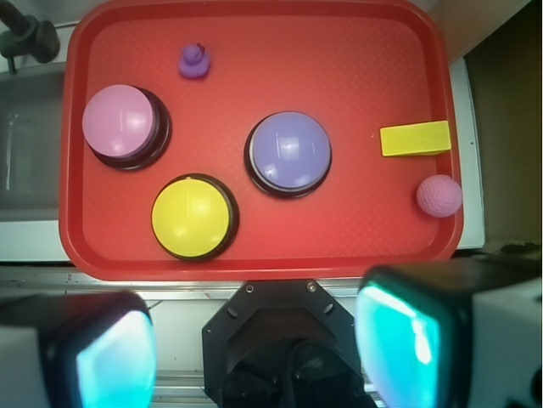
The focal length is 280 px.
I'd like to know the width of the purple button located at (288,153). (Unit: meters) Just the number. 0.079
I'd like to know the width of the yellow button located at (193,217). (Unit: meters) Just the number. 0.071
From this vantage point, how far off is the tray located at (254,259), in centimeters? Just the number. 28.5
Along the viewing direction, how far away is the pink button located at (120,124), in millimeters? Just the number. 258
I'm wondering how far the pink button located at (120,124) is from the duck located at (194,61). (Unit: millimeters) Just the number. 96
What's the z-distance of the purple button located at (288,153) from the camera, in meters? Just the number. 0.260
